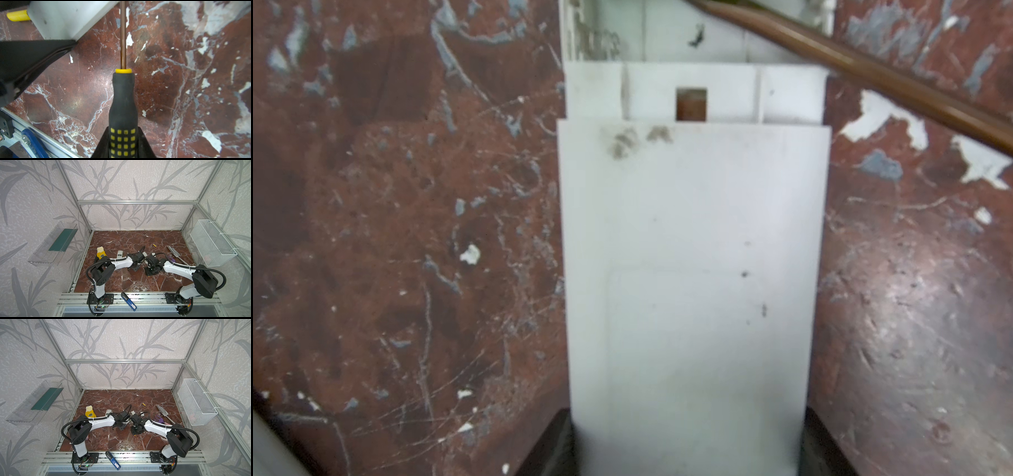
**Question:** Compute the depth of the white remote @ (x=690, y=290) in camera coordinates. Tell me briefly.
**Answer:** 7.3 centimeters from the camera.

**Question:** Compute the depth of pixel (x=359, y=248) in camera coordinates. Tell me briefly.
**Answer:** 12.6 centimeters from the camera.

**Question:** Compute the depth of pixel (x=813, y=185) in camera coordinates. Tell me briefly.
**Answer:** 6.5 centimeters from the camera.

**Question:** Compute the depth of pixel (x=870, y=157) in camera coordinates. Tell me briefly.
**Answer:** 7.4 centimeters from the camera.

